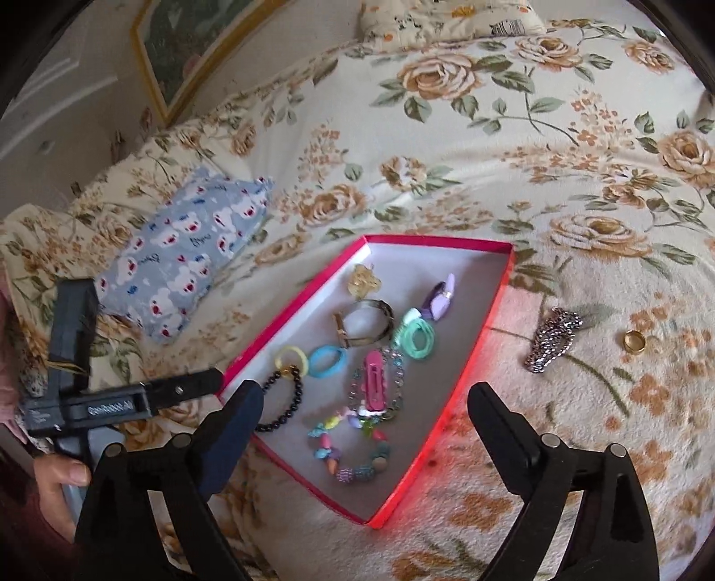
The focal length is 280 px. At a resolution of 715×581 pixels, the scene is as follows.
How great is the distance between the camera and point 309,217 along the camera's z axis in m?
0.610

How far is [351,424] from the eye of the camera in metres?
0.190

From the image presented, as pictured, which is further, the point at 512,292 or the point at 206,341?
the point at 206,341

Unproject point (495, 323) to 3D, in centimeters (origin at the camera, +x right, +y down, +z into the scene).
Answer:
(11.5, 1.4, 21.8)

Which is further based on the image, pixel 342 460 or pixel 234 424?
pixel 342 460

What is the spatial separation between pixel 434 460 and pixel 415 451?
0.015 meters

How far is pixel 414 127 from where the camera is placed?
0.458 meters

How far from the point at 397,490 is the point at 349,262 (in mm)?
286

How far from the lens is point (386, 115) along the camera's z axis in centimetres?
46.7

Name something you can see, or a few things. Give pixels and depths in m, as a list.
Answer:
- red box (424,357): 0.217 m

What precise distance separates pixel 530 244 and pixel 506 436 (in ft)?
0.916

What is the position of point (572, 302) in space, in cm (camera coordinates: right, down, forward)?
(18.9, -0.4, 19.5)

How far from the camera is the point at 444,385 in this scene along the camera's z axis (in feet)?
0.632

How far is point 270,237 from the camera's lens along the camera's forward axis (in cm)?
65.4

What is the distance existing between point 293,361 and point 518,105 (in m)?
0.565

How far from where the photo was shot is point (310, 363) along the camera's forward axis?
0.842 ft

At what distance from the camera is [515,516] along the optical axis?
96 mm

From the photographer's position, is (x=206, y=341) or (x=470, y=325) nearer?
(x=470, y=325)
